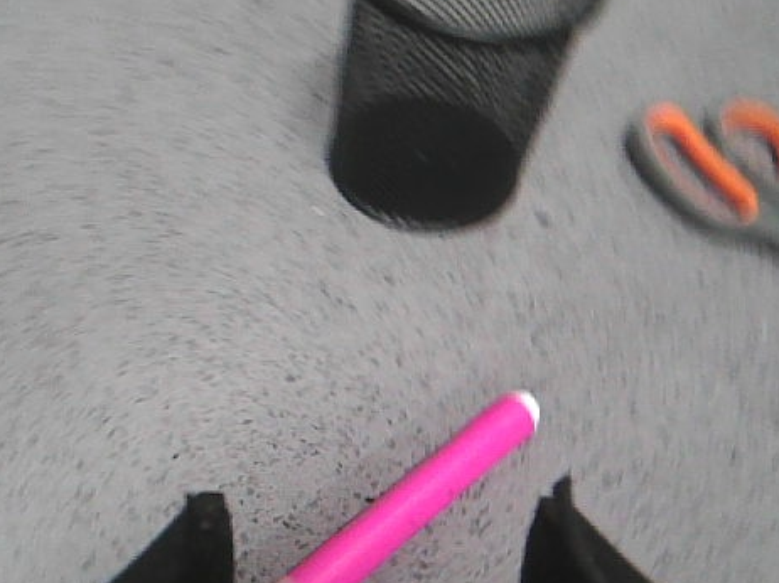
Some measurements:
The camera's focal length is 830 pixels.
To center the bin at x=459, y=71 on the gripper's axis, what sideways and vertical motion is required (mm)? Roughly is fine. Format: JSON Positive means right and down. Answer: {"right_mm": 26, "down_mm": -53}
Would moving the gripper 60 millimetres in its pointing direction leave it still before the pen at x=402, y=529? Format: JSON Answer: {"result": true}
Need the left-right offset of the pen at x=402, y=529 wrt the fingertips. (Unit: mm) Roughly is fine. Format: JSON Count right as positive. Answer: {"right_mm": 7}
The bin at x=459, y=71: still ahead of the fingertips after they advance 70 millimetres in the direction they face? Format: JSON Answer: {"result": true}
